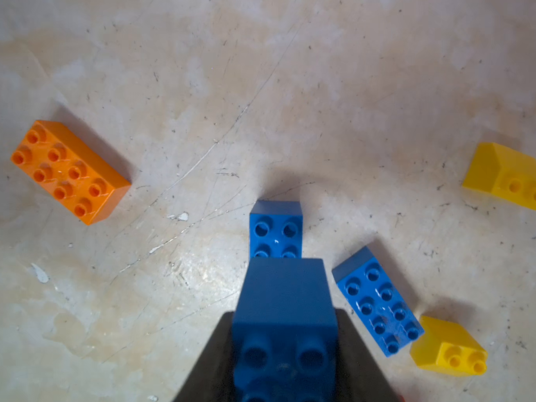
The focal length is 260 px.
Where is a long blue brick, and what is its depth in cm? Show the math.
Location: (373, 297)
Endpoints: (357, 315), (396, 289)
Size in the image = √((396 - 357)² + (315 - 289)²) = 47 px
Real size ≈ 3.0 cm
Depth = focal length × real size / size in the image = 260 × 3.0 / 47 = 16.6 cm
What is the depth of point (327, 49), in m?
0.18
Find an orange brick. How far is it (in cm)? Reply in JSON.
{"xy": [52, 155], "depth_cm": 17.0}
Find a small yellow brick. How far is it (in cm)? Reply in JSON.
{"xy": [446, 350], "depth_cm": 17.4}
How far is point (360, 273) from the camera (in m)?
0.18
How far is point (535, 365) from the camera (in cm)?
20.6
